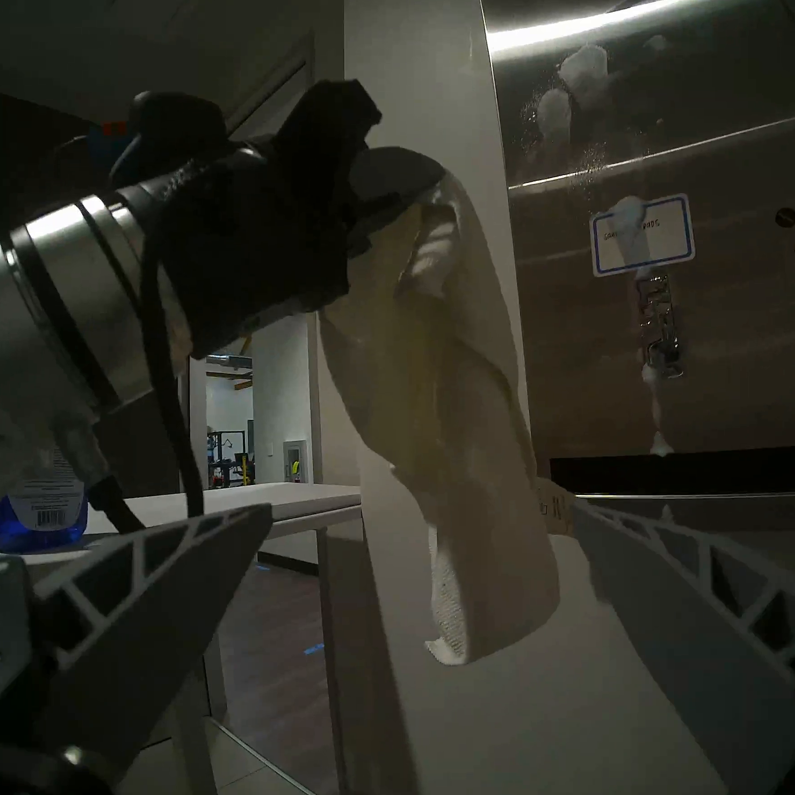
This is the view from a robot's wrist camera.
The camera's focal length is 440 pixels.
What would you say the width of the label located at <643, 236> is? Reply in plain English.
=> About 3.3 in.
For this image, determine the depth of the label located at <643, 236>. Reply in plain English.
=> The depth is 14.1 in.
